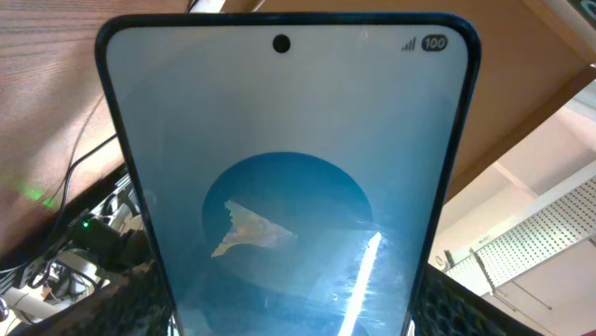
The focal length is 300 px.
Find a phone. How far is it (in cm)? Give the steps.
Location: (289, 113)
Endpoints: (130, 174), (449, 174)
Span in pixels = 449 − 130 = 319 px
True span ≈ 7.6 cm
Depth = focal length × true span ÷ span in pixels = 300 × 7.6 ÷ 319 = 7.1 cm
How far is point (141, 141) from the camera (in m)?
0.070
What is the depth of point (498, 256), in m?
2.253
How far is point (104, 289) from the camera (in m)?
0.070
